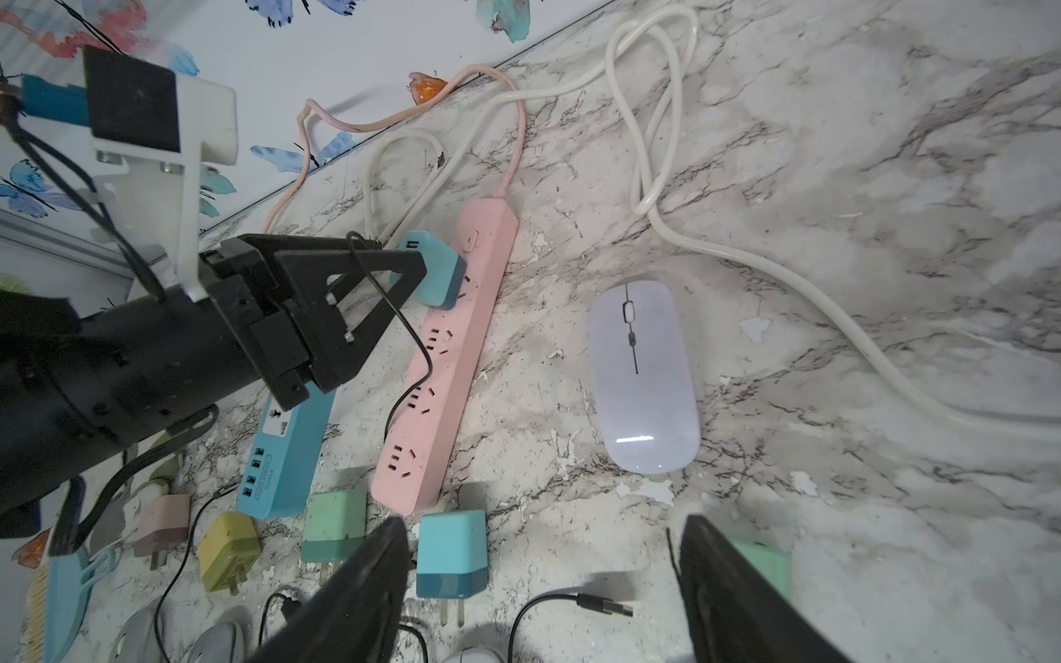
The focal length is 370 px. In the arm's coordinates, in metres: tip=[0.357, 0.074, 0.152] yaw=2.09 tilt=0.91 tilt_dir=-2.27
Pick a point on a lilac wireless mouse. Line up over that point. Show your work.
Lilac wireless mouse: pixel (642, 372)
Going straight down, the gripper lands at: (634, 511)
Gap right in the image ≈ 0.015 m
Gap up in the image ≈ 0.071 m
Image right, in the arm's axes = (cos(yaw), sin(yaw)) = (cos(2.09), sin(2.09)) = (-0.496, 0.868)
Image up, in the arm's axes = (-sin(yaw), cos(yaw)) = (-0.868, -0.496)
Move = gap right × image right + gap up × image up = 0.015 × (-0.496, 0.868) + 0.071 × (-0.868, -0.496) = (-0.069, -0.022) m
Target = tip + move = (0.357, 0.074) + (-0.069, -0.022) = (0.288, 0.052) m
Distance to move = √((-0.069)² + (-0.022)²) = 0.072 m
Already lined up (within 0.02 m)? 0.072 ≥ 0.02, so no
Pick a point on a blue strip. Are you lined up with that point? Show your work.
Blue strip: pixel (287, 453)
Going straight down, the gripper lands at: (634, 511)
Gap right in the image ≈ -0.279 m
Gap up in the image ≈ 0.034 m
Image right, in the arm's axes = (cos(yaw), sin(yaw)) = (cos(2.09), sin(2.09)) = (-0.496, 0.868)
Image up, in the arm's axes = (-sin(yaw), cos(yaw)) = (-0.868, -0.496)
Move = gap right × image right + gap up × image up = -0.279 × (-0.496, 0.868) + 0.034 × (-0.868, -0.496) = (0.109, -0.259) m
Target = tip + move = (0.357, 0.074) + (0.109, -0.259) = (0.466, -0.185) m
Distance to move = √(0.109² + (-0.259)²) = 0.281 m
Lined up (within 0.02 m)? 0.281 ≥ 0.02, so no
